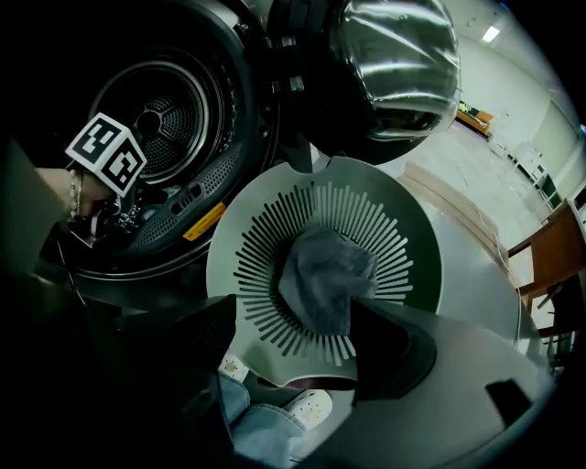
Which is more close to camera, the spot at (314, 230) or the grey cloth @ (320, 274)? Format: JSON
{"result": "grey cloth @ (320, 274)"}

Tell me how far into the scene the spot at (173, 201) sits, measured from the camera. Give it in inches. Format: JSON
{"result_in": 8.3}

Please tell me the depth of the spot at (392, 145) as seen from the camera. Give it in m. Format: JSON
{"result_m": 0.253}

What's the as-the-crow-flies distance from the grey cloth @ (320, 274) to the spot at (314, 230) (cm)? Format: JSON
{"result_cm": 13.8}

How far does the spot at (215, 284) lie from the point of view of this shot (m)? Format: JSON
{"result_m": 0.175}

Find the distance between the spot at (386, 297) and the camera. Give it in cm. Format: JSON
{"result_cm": 21.9}

